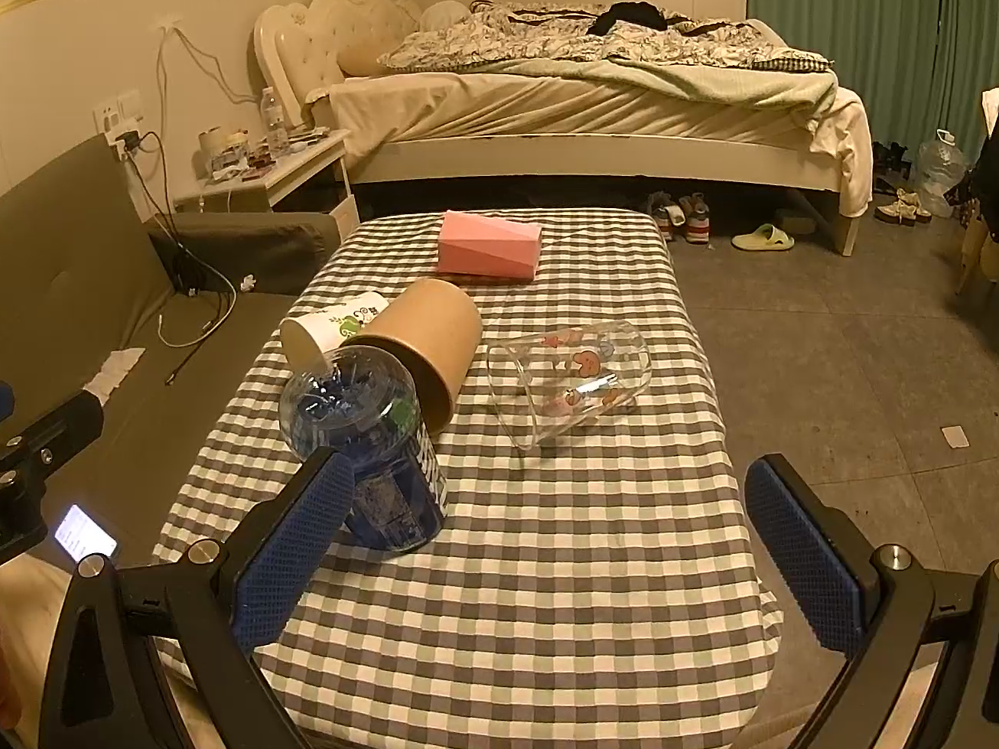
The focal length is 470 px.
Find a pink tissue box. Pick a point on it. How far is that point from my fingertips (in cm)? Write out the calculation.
Where the fingertips would meet: at (554, 448), depth ~ 12.9 cm
Pink tissue box: at (473, 243), depth ~ 44.7 cm
Forward = object depth - fingertip depth = 44.7 - 12.9 = 31.8 cm
Right of the fingertips ~ -7.6 cm
Down from the fingertips ~ -10.8 cm
Distance = sqrt(forward**2 + right**2 + down**2) = sqrt(31.8**2 + (-7.6)**2 + (-10.8)**2) = 34.4 cm
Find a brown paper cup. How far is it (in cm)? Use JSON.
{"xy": [430, 326], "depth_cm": 29.8}
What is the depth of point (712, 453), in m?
0.294
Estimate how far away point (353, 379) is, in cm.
21.3
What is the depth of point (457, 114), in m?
1.404
